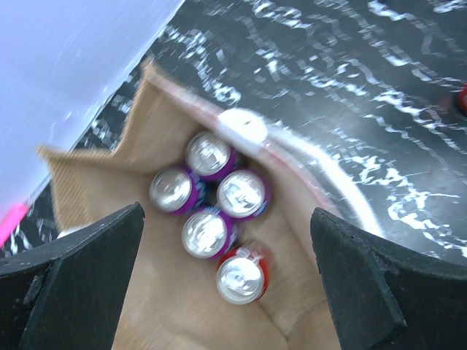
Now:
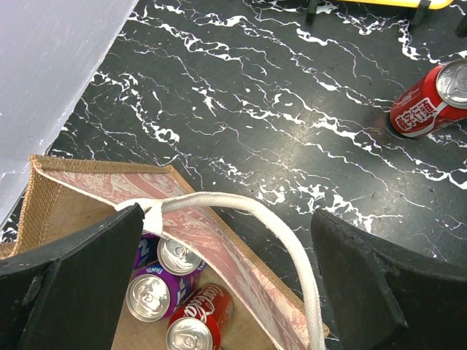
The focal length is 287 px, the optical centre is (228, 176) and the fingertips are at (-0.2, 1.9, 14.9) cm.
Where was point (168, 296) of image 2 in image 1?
[225, 234]
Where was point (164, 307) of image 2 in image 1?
[219, 245]
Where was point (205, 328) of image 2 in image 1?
[257, 268]
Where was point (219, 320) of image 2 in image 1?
[268, 266]
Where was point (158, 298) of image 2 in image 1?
[214, 236]
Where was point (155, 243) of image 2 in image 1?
[215, 187]
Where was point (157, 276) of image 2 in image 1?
[215, 216]
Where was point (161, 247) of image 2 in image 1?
[221, 189]
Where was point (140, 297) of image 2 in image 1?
[195, 235]
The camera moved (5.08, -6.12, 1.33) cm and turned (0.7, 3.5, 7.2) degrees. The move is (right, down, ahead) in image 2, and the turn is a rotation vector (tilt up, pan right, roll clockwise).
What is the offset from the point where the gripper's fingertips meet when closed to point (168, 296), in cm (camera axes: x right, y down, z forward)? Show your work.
Same point in image 1: (225, 234)
Lens distortion: small
Without the rotation = (225, 234) rotated by (-0.7, -3.5, -7.2) degrees = (215, 239)
Parallax in y = 239 - 296 = -57 px
Pixels from centre = 239 - 176 = 63 px
Depth = (focal length * move down - pixels from centre * move ahead) / parallax = (287 * (-6.12) - 63 * 1.33) / (-57) = (-1756.44 - 83.79) / (-57) = -1840.23 / (-57) = 32.3 cm
Right of the camera = (x - centre x) * depth / focal length = (168 - 228) * 32.3 / 287 = -6.8 cm
Down from the camera = (y - centre y) * depth / focal length = (296 - 176) * 32.3 / 287 = 13.5 cm
Offset = (right, down, depth) - fingertips = (-6.8, 13.5, 32.3) - (-0.2, 1.9, 14.9) = (-6.6, 11.6, 17.4) cm
Would the fingertips close on that exact spot? no
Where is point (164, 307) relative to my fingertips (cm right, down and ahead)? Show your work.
Same point in image 1: (219, 245)
Lens distortion: small
Without the rotation = (219, 245) rotated by (-0.7, -3.5, -7.2) degrees = (210, 251)
Parallax in y = 251 - 307 = -56 px
Pixels from centre = 251 - 176 = 75 px
Depth = (focal length * move down - pixels from centre * move ahead) / parallax = (287 * (-6.12) - 75 * 1.33) / (-56) = (-1756.44 - 99.75) / (-56) = -1856.19 / (-56) = 33.1 cm
Right of the camera = (x - centre x) * depth / focal length = (164 - 228) * 33.1 / 287 = -7.4 cm
Down from the camera = (y - centre y) * depth / focal length = (307 - 176) * 33.1 / 287 = 15.1 cm
Offset = (right, down, depth) - fingertips = (-7.4, 15.1, 33.1) - (-0.2, 1.9, 14.9) = (-7.2, 13.2, 18.2) cm
Would the fingertips close on that exact spot? no
